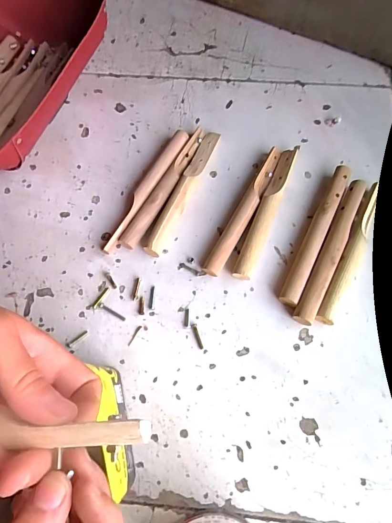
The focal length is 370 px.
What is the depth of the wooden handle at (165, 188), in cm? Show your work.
Edges: (202, 131), (123, 247)
Real size ≈ 16.7 cm
Apparent size = sqrt((202 - 123)^2 + (247 - 131)^2) = 140 px
Depth = focal length * real size / apparent size = 370 * 16.7 / 140 = 44.1 cm
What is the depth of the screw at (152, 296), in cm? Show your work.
Edges: (152, 285), (150, 310)
Real size ≈ 2.7 cm
Apparent size = sqrt((152 - 150)^2 + (310 - 285)^2) = 25 px
Depth = focal length * real size / apparent size = 370 * 2.7 / 25 = 40.0 cm
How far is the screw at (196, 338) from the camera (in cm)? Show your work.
Edges: (192, 323), (201, 350)
Real size ≈ 2.9 cm
Apparent size = sqrt((201 - 192)^2 + (350 - 323)^2) = 28 px
Depth = focal length * real size / apparent size = 370 * 2.9 / 28 = 38.3 cm
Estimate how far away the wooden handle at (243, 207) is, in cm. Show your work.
Edges: (279, 151), (208, 274)
Real size ≈ 16.4 cm
Apparent size = sqrt((279 - 208)^2 + (274 - 151)^2) = 142 px
Depth = focal length * real size / apparent size = 370 * 16.4 / 142 = 42.7 cm
